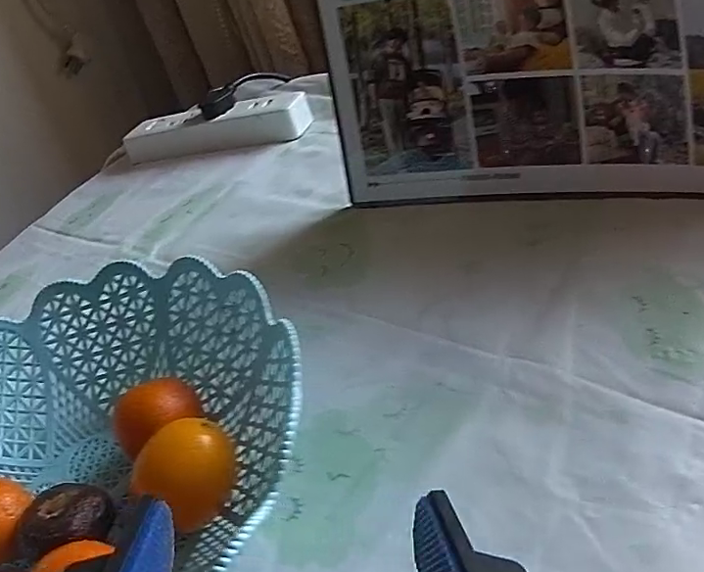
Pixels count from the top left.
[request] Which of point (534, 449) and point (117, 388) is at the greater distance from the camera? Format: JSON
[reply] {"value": "point (117, 388)"}
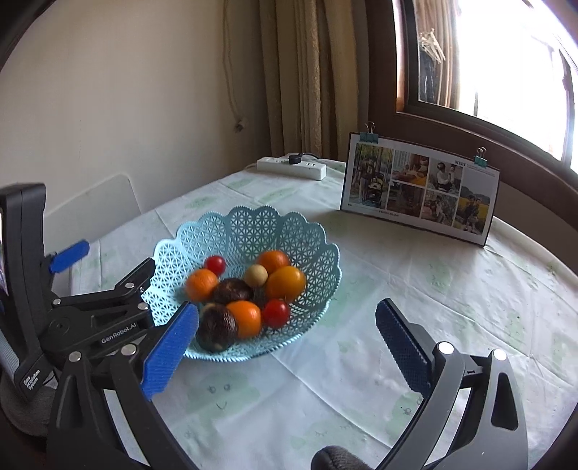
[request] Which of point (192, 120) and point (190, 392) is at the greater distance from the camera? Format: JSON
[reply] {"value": "point (192, 120)"}
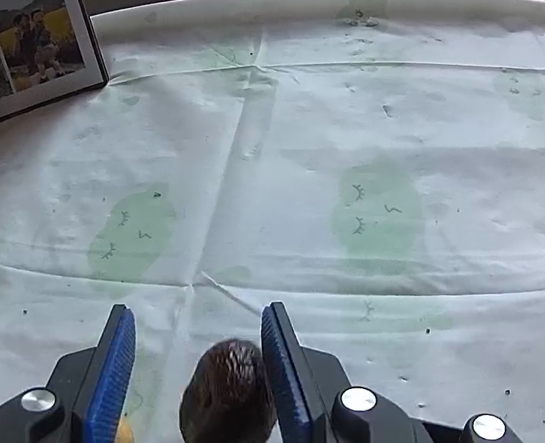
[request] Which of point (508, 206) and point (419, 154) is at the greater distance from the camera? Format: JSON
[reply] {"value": "point (419, 154)"}
